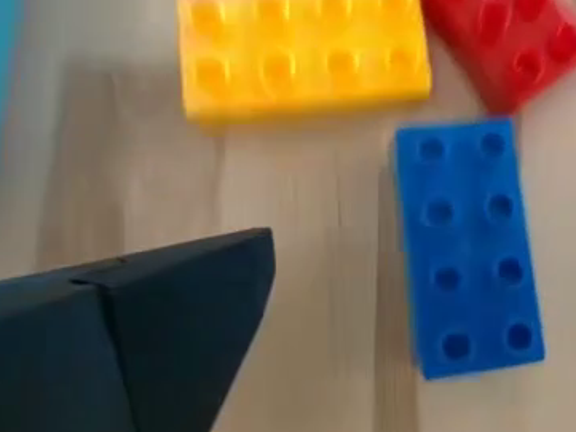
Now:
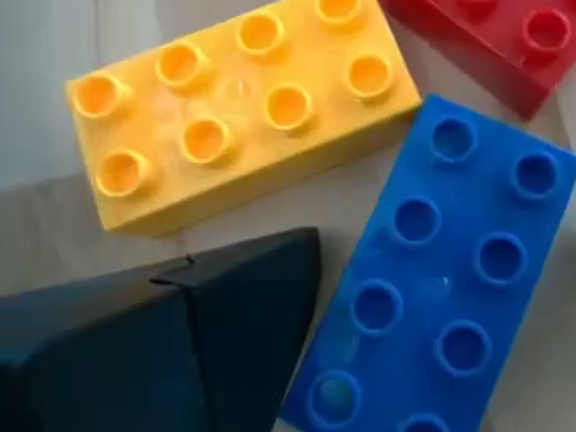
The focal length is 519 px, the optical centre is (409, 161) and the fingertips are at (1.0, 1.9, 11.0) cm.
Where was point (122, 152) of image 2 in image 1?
[213, 58]
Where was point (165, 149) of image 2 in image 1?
[245, 66]
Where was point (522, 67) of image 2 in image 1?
[505, 85]
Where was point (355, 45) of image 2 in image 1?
[397, 34]
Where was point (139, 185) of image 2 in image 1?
[221, 86]
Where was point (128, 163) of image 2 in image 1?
[216, 68]
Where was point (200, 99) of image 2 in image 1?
[280, 38]
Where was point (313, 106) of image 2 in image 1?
[358, 68]
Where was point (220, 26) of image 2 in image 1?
out of view
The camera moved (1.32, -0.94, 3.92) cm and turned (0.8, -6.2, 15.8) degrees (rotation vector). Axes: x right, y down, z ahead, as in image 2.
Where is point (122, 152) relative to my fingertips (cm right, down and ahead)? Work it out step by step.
Same point in image 1: (213, 58)
Lens distortion: small
Corrected for the turn = (213, 58) rotated by (-0.8, 6.2, -15.8) degrees = (256, 117)
Parallax in x = 256 - 122 = 134 px
Pixels from centre = 256 - 409 = -153 px
Depth = (focal length * move right - pixels from centre * move ahead) / parallax = (519 * 1.32 - (-153) * 3.92) / 134 = (685.08 - (-599.76)) / 134 = 1284.84 / 134 = 9.6 cm
Right of the camera = (x - centre x) * depth / focal length = (122 - 409) * 9.6 / 519 = -5.3 cm
Down from the camera = (y - centre y) * depth / focal length = (152 - 161) * 9.6 / 519 = -0.2 cm
Offset = (right, down, depth) - fingertips = (-5.3, -0.2, 9.6) - (1.0, 1.9, 11.0) = (-6.3, -2.1, -1.4) cm
Between the fingers? no
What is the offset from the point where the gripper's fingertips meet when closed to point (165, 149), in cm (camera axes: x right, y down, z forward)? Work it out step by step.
Same point in image 1: (245, 66)
Lens distortion: small
Corrected for the turn = (245, 66) rotated by (-0.8, 6.2, -15.8) degrees = (287, 115)
Parallax in x = 287 - 165 = 122 px
Pixels from centre = 287 - 409 = -122 px
Depth = (focal length * move right - pixels from centre * move ahead) / parallax = (519 * 1.32 - (-122) * 3.92) / 122 = (685.08 - (-478.24)) / 122 = 1163.32 / 122 = 9.5 cm
Right of the camera = (x - centre x) * depth / focal length = (165 - 409) * 9.5 / 519 = -4.5 cm
Down from the camera = (y - centre y) * depth / focal length = (149 - 161) * 9.5 / 519 = -0.2 cm
Offset = (right, down, depth) - fingertips = (-4.5, -0.2, 9.5) - (1.0, 1.9, 11.0) = (-5.5, -2.1, -1.5) cm
Between the fingers? no
